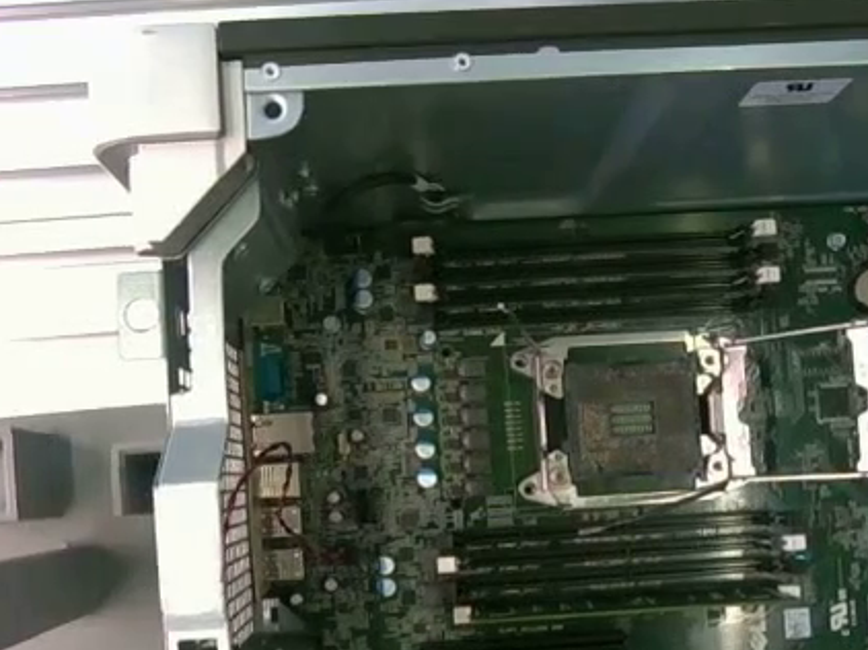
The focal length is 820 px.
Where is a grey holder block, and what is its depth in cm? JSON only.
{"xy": [35, 463], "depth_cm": 34.4}
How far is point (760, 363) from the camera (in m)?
0.361
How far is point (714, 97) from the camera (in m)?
0.247
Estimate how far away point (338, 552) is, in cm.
35.1
